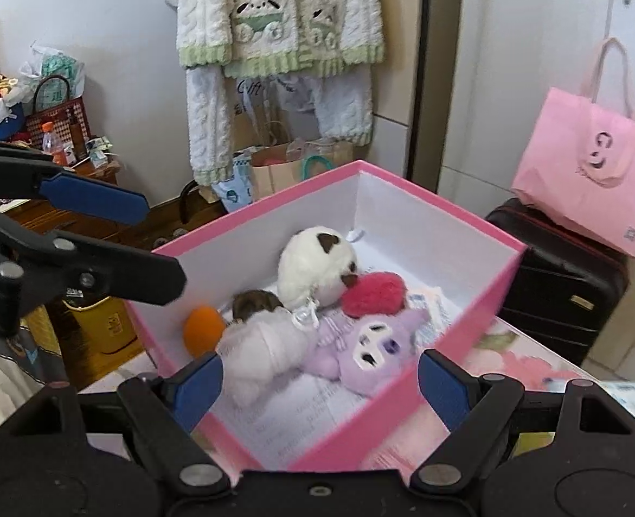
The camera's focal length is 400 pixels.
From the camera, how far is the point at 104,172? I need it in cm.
102.2 centimeters
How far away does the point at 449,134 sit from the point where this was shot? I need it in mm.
981 millimeters
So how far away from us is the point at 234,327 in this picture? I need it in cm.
32.5 centimeters
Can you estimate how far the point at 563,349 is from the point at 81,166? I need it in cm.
135.1 centimeters
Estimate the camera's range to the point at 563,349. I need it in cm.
75.5 centimeters
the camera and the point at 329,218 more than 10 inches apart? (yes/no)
yes
